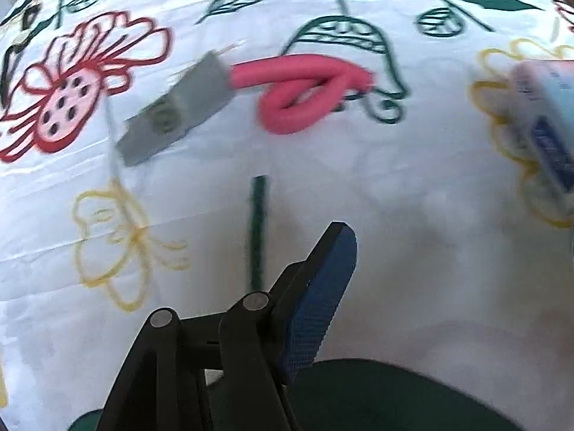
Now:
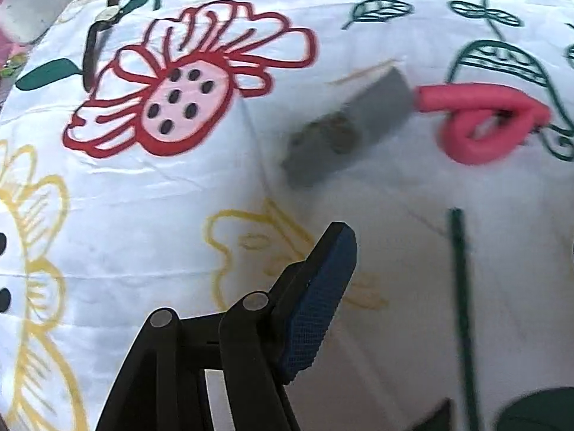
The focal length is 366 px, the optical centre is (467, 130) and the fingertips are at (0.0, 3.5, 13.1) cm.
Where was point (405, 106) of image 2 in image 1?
[221, 85]
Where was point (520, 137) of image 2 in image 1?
[333, 103]
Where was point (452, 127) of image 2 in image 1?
[268, 100]
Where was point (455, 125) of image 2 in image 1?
[270, 98]
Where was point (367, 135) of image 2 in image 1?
[186, 114]
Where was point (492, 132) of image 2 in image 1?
[309, 101]
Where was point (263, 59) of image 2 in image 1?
[128, 60]
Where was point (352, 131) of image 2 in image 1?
[172, 112]
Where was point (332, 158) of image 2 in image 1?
[158, 137]
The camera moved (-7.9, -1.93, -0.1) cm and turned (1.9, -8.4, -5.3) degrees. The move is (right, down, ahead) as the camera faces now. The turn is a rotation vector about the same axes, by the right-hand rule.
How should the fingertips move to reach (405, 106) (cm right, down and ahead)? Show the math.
Match in image 1: (221, 85)
Lens distortion: too large to triangulate
Estimated depth ≈ 19.8 cm
Right of the camera = (x − centre x) × depth ÷ focal length = (405 − 467) × 19.8 ÷ 366 = -3.4 cm
Down from the camera = (y − centre y) × depth ÷ focal length = (106 − 130) × 19.8 ÷ 366 = -1.3 cm
From the fingertips = (right, down, depth) − fingertips = (-3.4, -1.3, 19.8) − (0.0, 3.5, 13.1) = (-3.4, -4.8, 6.7) cm
Is that point where the fingertips would close? no
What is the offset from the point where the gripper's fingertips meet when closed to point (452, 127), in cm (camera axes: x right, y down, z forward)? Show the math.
Match in image 1: (268, 100)
Lens distortion: too large to triangulate
Estimated depth ≈ 20.6 cm
Right of the camera = (x − centre x) × depth ÷ focal length = (452 − 467) × 20.6 ÷ 366 = -0.8 cm
Down from the camera = (y − centre y) × depth ÷ focal length = (127 − 130) × 20.6 ÷ 366 = -0.2 cm
From the fingertips = (right, down, depth) − fingertips = (-0.8, -0.2, 20.6) − (0.0, 3.5, 13.1) = (-0.8, -3.7, 7.5) cm
Is that point where the fingertips would close? no
